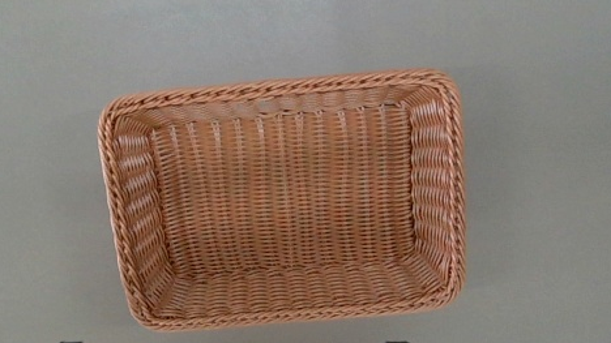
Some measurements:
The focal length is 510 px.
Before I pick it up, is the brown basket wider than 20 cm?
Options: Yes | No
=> Yes
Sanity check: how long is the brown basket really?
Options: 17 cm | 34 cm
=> 34 cm
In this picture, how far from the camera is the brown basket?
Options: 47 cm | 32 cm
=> 47 cm
